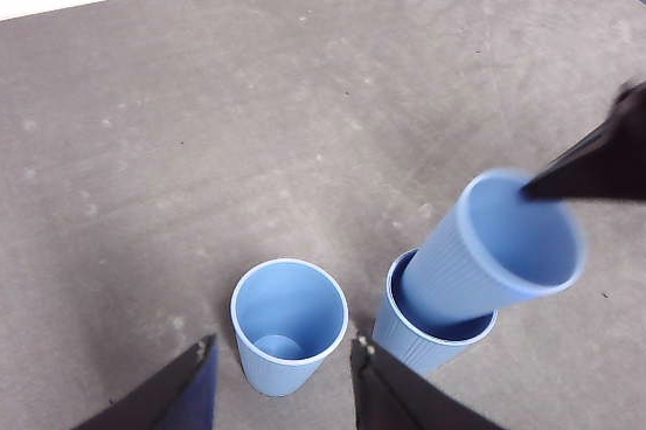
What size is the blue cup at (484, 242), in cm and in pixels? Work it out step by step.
Physical size ~ 11.4 cm
Edge pixels: (407, 268), (571, 215)
Size in pixels = sqrt((571 - 407)**2 + (268 - 215)**2) = 172 px
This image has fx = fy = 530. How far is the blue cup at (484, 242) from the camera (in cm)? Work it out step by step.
Distance = focal length * physical size / size in pixels = 530 * 11.4 / 172 = 35.1 cm
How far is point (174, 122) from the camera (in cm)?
61.8
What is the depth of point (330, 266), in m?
0.529
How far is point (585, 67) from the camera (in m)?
0.772
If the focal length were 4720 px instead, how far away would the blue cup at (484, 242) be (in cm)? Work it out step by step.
Distance = focal length * physical size / size in pixels = 4720 * 11.4 / 172 = 312.8 cm
